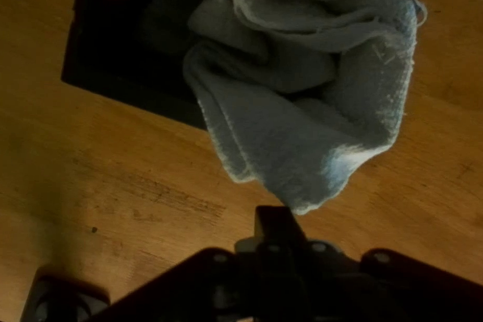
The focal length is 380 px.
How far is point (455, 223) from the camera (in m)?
0.34
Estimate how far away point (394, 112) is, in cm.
14.9
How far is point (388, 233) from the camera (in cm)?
34.9
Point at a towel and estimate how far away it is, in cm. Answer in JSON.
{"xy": [297, 68], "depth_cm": 18.4}
